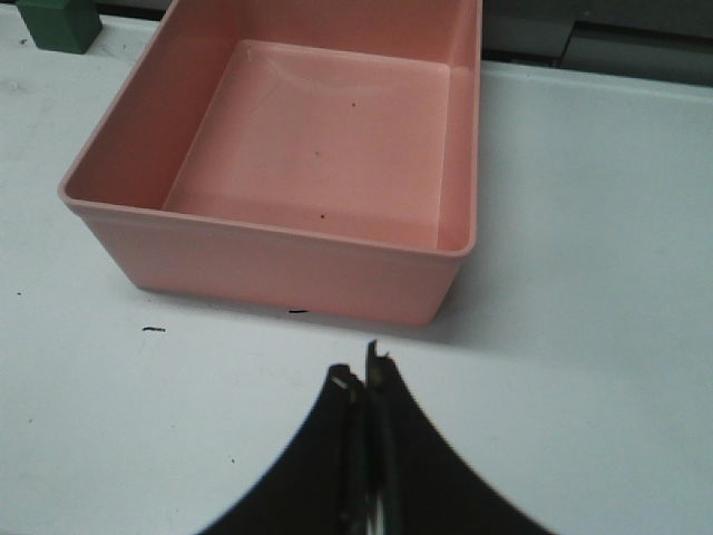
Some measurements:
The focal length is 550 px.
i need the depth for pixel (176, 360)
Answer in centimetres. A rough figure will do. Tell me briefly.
In camera coordinates, pixel (176, 360) has a depth of 36 centimetres.
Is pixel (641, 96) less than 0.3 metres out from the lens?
No
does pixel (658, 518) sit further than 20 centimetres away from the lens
Yes
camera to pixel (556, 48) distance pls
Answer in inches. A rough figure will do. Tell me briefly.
The estimated depth of pixel (556, 48) from the camera is 22 inches.
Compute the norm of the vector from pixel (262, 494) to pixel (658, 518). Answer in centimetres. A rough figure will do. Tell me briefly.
Between pixel (262, 494) and pixel (658, 518), the distance is 33 centimetres.
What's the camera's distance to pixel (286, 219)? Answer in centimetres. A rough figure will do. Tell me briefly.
The depth of pixel (286, 219) is 43 centimetres.
